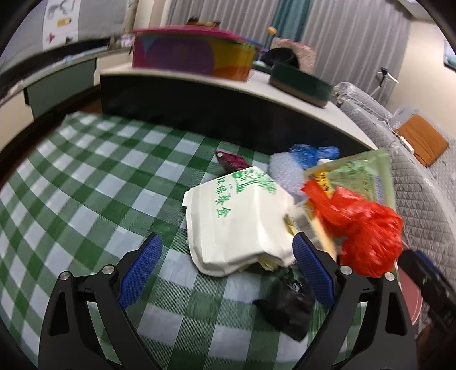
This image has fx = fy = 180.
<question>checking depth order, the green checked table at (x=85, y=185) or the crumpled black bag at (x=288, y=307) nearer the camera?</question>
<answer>The crumpled black bag</answer>
